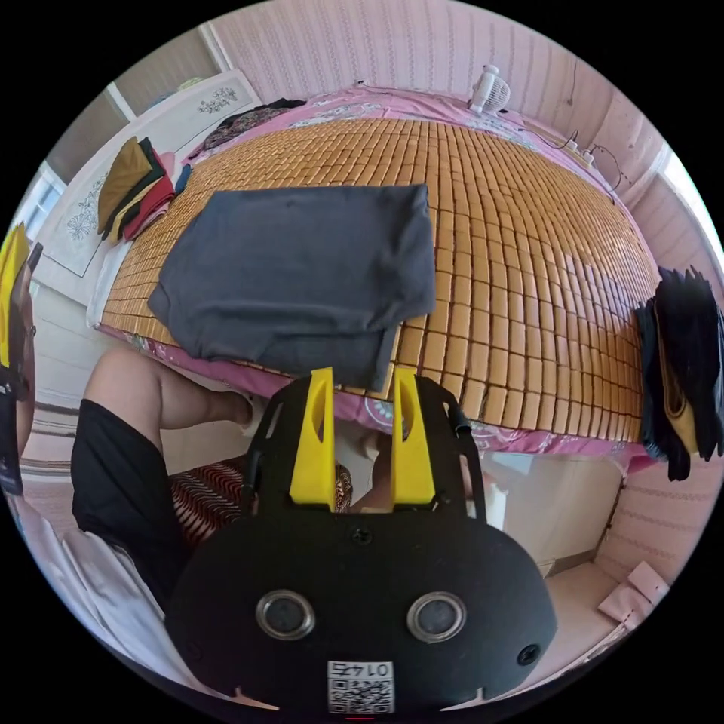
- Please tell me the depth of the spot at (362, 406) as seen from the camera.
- about 24.1 cm
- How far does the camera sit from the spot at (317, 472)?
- about 6.4 cm
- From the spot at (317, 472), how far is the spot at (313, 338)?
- about 18.8 cm
